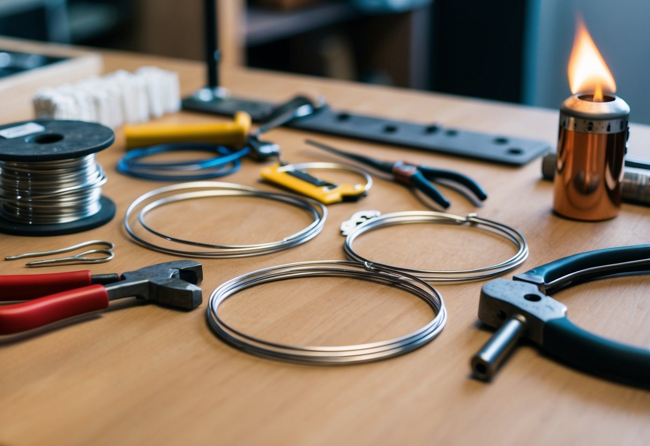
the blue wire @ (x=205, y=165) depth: 72.7 centimetres
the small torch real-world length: 11.4 centimetres
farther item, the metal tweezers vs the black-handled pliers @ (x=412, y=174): The black-handled pliers
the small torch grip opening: 3.8 centimetres
